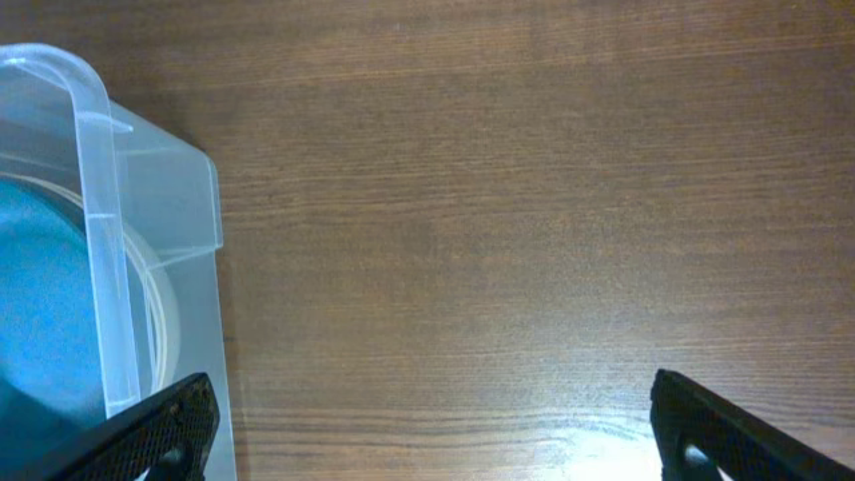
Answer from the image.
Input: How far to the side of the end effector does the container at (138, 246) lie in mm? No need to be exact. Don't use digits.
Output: One hundred thirty-eight millimetres to the left
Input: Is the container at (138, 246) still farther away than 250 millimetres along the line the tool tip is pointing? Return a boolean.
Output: False
